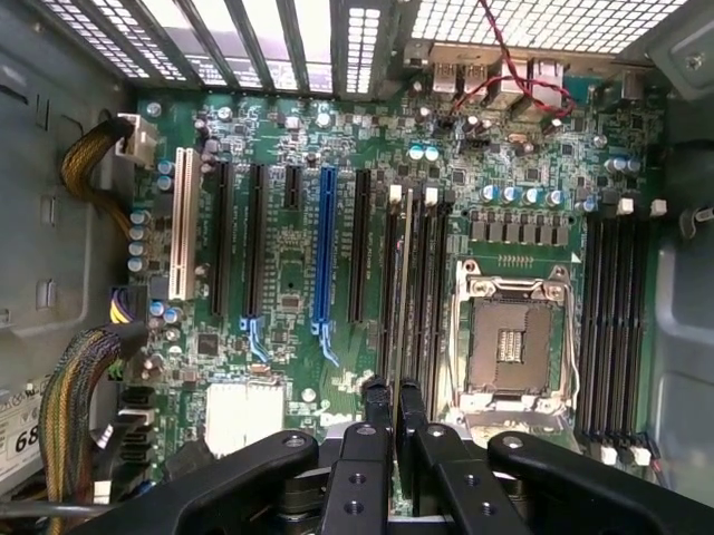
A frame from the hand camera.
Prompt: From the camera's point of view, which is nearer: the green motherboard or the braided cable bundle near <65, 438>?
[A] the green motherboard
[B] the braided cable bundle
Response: [B] the braided cable bundle

